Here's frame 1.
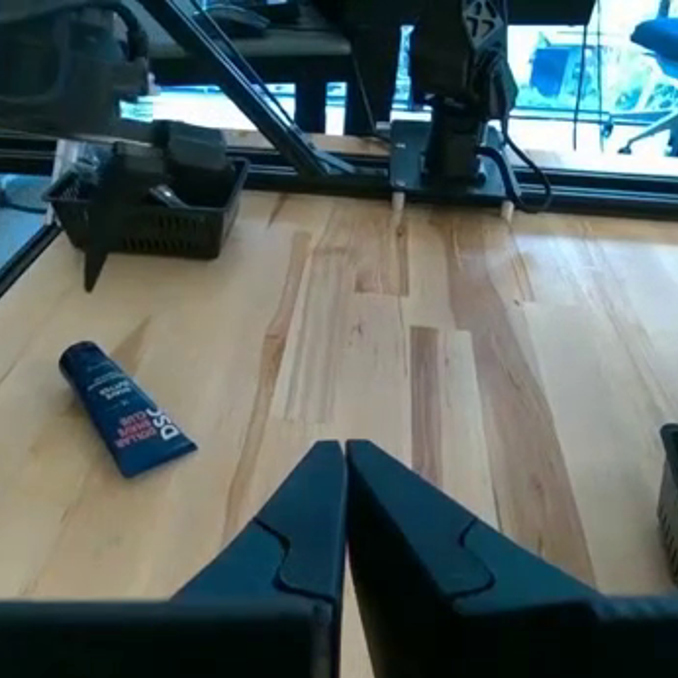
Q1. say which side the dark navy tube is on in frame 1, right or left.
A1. Left

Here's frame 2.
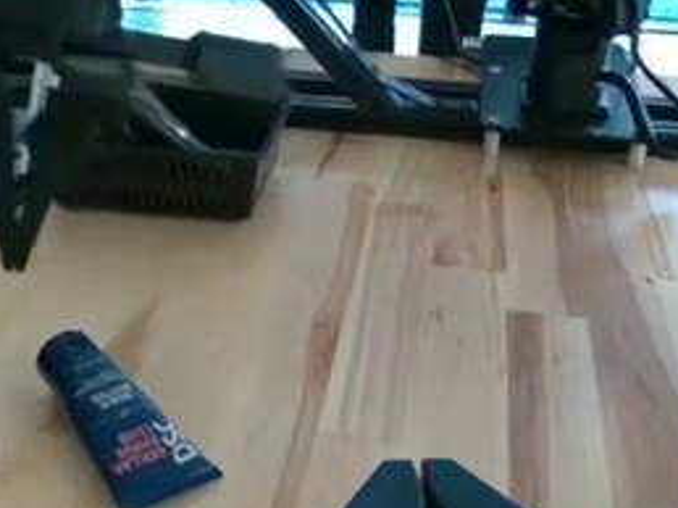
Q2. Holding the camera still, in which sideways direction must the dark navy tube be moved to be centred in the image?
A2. Right

